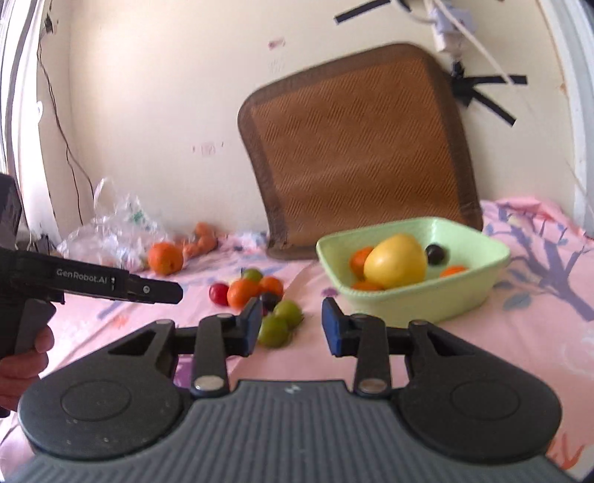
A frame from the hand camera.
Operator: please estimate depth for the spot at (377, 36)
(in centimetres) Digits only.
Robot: 36.3
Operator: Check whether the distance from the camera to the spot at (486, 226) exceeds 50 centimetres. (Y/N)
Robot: N
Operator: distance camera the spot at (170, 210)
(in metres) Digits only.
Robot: 0.645
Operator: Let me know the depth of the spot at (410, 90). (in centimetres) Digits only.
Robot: 36.6
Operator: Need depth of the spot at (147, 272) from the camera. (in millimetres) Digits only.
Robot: 503
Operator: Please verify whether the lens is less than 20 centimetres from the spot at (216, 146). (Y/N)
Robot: N
